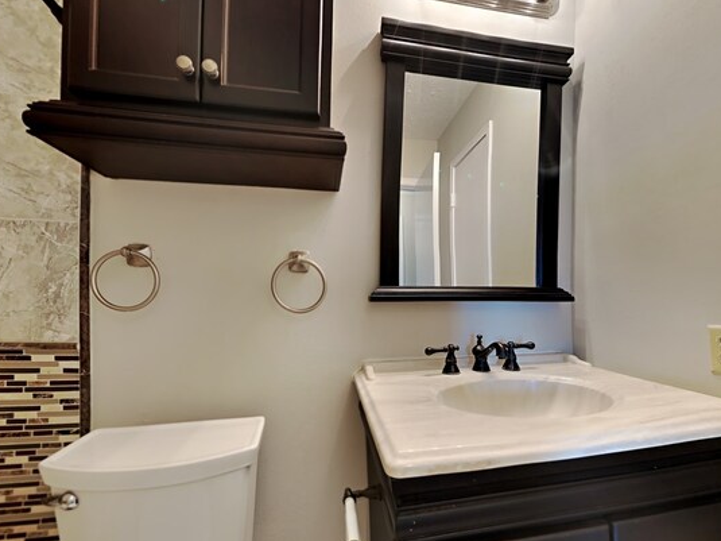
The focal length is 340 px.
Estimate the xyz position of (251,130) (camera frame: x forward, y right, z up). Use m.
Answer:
(0.71, -0.22, 0.28)

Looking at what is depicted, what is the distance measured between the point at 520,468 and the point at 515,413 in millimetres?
454

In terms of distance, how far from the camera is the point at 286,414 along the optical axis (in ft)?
3.03

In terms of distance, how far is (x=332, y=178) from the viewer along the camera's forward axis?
2.90 ft

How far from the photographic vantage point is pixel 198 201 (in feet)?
3.05

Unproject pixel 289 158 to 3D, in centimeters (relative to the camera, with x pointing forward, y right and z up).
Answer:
(76, -16, 24)

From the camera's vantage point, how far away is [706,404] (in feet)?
2.11

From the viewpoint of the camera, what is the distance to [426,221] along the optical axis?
103 cm

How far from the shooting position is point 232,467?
0.68 m

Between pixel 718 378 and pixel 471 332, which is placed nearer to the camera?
pixel 718 378

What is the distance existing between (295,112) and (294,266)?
393 mm

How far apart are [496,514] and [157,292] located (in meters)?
0.89

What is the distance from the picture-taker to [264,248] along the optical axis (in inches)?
37.4

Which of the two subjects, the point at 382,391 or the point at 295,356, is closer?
the point at 382,391

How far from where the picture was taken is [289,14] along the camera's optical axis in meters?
0.73

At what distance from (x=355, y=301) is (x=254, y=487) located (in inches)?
20.4

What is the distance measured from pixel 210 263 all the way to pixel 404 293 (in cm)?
54

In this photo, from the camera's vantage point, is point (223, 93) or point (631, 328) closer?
point (223, 93)

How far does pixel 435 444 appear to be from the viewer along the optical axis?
495mm

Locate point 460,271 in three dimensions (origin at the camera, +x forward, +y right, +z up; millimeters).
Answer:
(1043, 315, -7)

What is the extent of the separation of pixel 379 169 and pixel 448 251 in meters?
0.33
